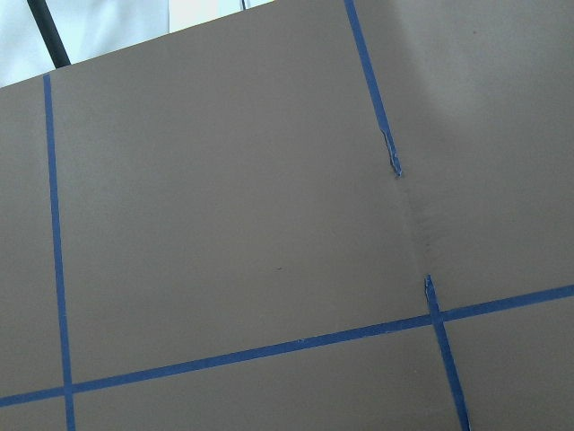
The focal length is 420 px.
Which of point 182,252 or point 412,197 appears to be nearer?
point 412,197

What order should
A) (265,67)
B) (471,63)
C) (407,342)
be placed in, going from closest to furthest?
(407,342), (471,63), (265,67)

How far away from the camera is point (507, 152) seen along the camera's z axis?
16.71 inches

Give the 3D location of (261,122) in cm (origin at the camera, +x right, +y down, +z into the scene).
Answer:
(-3.0, -11.0, 48.1)

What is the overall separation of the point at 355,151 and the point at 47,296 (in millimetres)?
394

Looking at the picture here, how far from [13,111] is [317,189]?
16.61 inches

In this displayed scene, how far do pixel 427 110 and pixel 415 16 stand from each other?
0.115 metres

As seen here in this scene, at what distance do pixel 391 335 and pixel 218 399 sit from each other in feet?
0.619

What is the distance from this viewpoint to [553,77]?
43.0 cm

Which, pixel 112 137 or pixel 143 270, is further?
pixel 112 137

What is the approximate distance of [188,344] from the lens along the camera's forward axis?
44.7 centimetres

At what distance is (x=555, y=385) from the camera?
0.377m

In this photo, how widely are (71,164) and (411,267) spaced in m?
0.421

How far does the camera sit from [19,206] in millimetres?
520

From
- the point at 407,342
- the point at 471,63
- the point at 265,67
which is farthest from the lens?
the point at 265,67

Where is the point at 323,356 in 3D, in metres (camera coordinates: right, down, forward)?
(0.036, 0.140, 0.419)

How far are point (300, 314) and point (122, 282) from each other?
0.208 m

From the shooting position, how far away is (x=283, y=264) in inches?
17.50

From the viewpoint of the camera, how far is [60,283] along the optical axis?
0.489 meters

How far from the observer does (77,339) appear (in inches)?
18.56

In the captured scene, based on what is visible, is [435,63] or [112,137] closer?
[435,63]

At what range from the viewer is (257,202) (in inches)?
18.24

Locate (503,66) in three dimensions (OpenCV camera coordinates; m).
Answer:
(0.229, -0.160, 0.442)
